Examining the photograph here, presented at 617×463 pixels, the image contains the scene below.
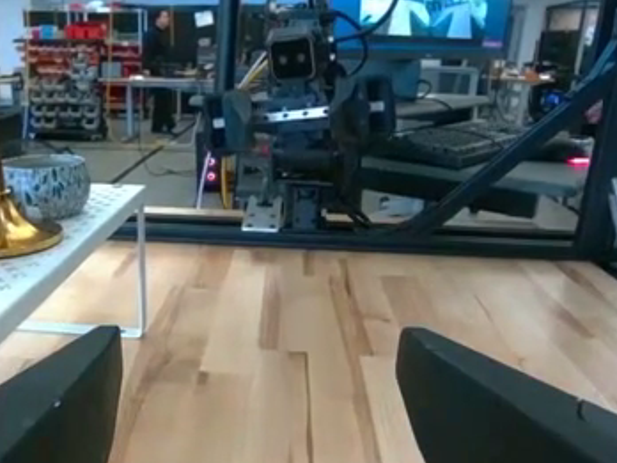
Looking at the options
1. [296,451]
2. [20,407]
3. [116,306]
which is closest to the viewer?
[20,407]

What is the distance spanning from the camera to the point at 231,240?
2.359ft

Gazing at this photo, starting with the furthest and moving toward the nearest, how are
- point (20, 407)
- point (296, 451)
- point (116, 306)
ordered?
point (116, 306), point (296, 451), point (20, 407)

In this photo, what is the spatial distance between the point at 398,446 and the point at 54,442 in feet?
1.103

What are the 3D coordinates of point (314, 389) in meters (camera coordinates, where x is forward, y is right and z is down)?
(0.422, 0.003, 0.116)

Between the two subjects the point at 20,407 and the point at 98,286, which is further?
the point at 98,286

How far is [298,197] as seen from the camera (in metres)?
0.758

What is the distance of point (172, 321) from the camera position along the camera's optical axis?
0.501 meters

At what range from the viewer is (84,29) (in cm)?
360.0

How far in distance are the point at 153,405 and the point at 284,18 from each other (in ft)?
1.319

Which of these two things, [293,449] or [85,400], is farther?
[293,449]

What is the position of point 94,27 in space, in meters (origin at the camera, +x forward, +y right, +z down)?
(3.619, -1.404, -1.343)

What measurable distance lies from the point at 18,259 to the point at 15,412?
0.890 feet

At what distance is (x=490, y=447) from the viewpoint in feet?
0.269

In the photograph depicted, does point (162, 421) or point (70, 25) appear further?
point (70, 25)

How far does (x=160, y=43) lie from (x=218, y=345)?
3.719m

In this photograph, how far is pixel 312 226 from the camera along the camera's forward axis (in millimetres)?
765

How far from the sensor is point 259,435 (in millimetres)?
366

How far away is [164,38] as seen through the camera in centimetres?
380.2

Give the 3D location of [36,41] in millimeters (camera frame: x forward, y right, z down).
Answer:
(3510, -1763, -1238)

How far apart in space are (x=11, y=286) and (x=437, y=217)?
627 millimetres

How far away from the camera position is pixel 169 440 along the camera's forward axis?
35.0 centimetres

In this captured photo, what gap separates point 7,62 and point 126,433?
3.915 meters
